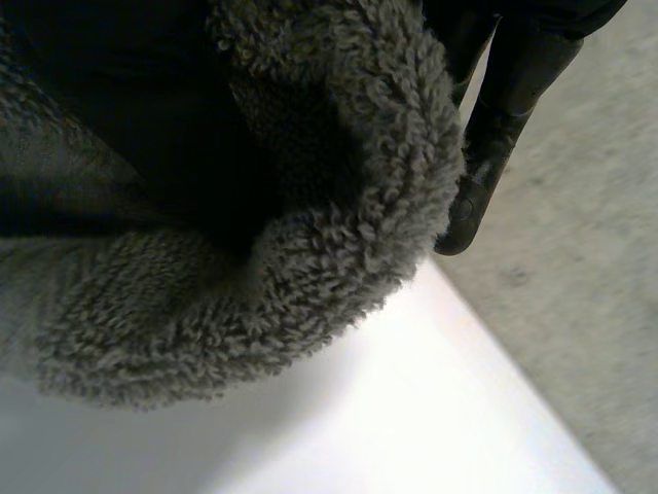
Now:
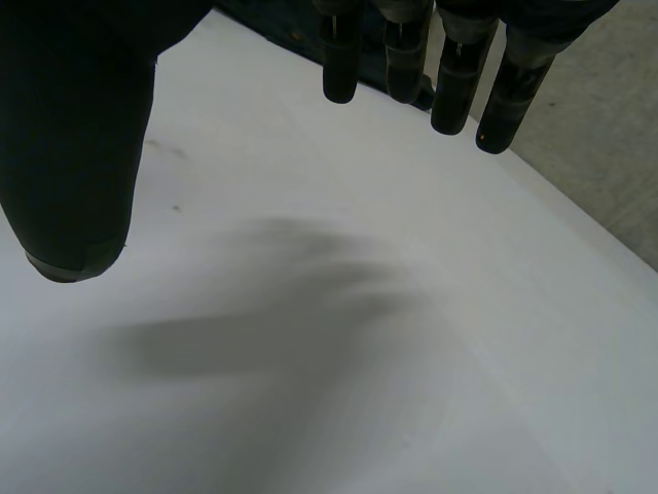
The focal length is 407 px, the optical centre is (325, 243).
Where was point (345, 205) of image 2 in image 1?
out of view
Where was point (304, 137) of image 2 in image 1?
out of view
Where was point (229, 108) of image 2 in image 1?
out of view
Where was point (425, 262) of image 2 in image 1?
out of view
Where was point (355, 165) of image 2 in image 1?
out of view
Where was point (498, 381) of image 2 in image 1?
out of view
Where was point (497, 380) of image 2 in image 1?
out of view
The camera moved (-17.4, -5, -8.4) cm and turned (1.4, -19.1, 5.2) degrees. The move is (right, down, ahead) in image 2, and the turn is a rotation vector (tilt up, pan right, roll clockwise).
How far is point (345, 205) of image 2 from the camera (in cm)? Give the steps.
Match in image 1: out of view, so can't triangulate
Depth by eye ≈ 28.3 cm
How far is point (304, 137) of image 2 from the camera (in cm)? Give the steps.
Match in image 1: out of view, so can't triangulate
Depth by eye ≈ 33.6 cm
